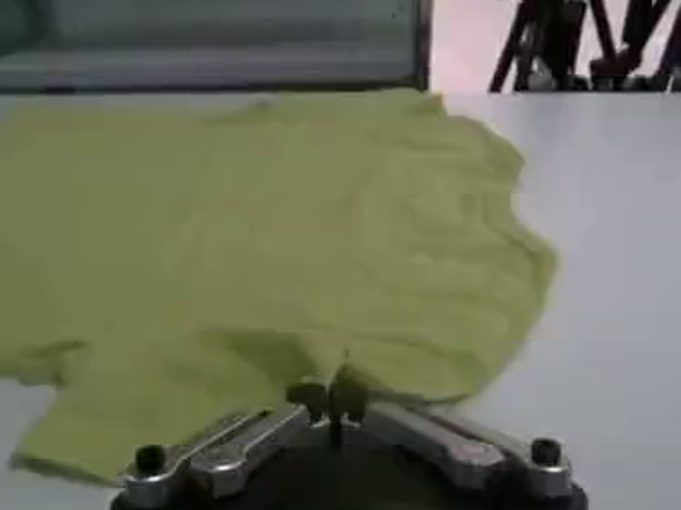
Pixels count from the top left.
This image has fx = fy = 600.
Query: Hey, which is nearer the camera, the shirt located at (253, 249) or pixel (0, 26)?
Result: the shirt located at (253, 249)
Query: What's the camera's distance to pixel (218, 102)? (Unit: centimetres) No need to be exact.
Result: roughly 65 cm
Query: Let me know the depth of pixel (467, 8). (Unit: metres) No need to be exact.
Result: roughly 1.34 m
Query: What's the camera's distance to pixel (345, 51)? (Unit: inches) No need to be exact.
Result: roughly 45 in
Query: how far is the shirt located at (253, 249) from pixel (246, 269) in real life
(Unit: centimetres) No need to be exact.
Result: roughly 2 cm
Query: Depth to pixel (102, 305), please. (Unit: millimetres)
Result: roughly 312 mm
